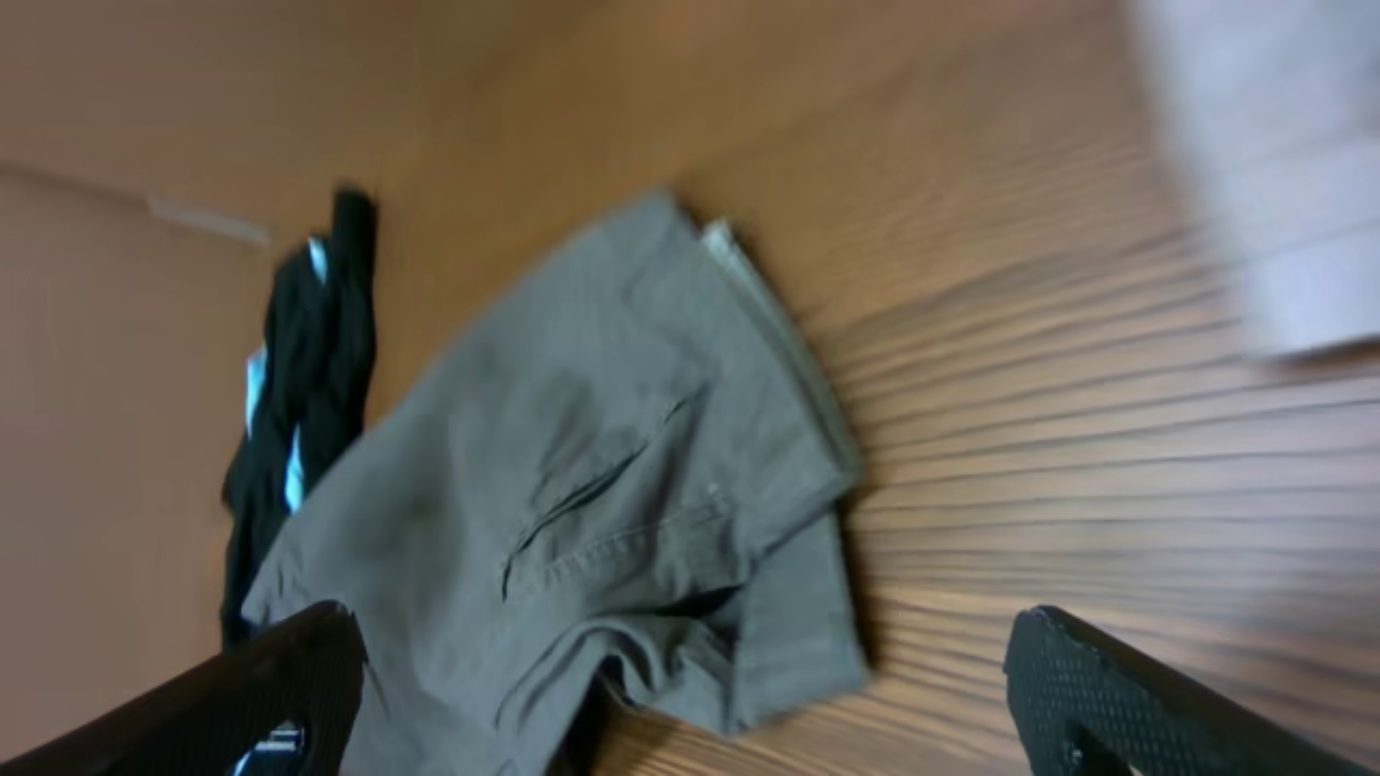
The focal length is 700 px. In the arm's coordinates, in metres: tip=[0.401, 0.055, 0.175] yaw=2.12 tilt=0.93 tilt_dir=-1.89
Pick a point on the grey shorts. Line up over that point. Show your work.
Grey shorts: pixel (596, 483)
Where the gripper would land: (1047, 586)
Gap right in the image: about -0.180 m
Gap up in the image: about 0.041 m
Image right, in the arm's axes = (cos(yaw), sin(yaw)) = (cos(2.12), sin(2.12)) = (-0.522, 0.853)
Image up, in the arm's axes = (-sin(yaw), cos(yaw)) = (-0.853, -0.522)
Move = gap right * image right + gap up * image up = -0.180 * (-0.522, 0.853) + 0.041 * (-0.853, -0.522) = (0.059, -0.175) m
Target = tip + move = (0.401, 0.055) + (0.059, -0.175) = (0.460, -0.120) m
Length of the move = sqrt(0.059^2 + (-0.175)^2) = 0.185 m
Lined up before moving (within 0.02 m)? 0.185 >= 0.02, so no
